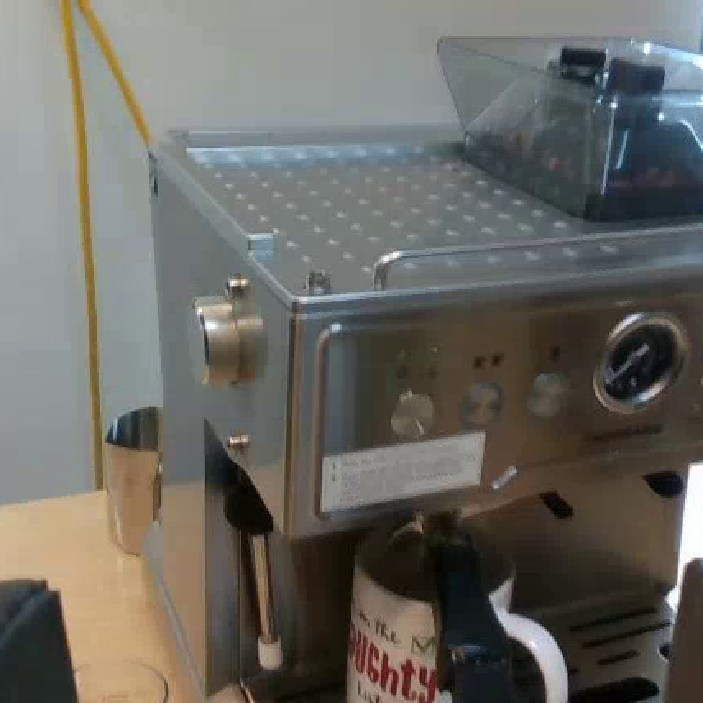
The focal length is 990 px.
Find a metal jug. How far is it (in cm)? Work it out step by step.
Pixel: (133, 477)
Edge pixels: (132, 411), (132, 554)
Size in the image = 554 − 411 = 143 px
Real size ≈ 10.5 cm
Depth = focal length × real size ÷ size in the image = 990 × 10.5 ÷ 143 = 72.7 cm
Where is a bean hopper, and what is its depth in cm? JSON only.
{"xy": [629, 125], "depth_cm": 42.1}
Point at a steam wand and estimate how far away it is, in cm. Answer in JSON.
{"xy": [263, 588], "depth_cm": 50.6}
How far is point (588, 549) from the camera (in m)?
0.606
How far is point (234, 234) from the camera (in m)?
0.399
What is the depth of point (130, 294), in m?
1.068
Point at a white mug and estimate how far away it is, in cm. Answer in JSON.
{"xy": [386, 649], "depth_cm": 48.8}
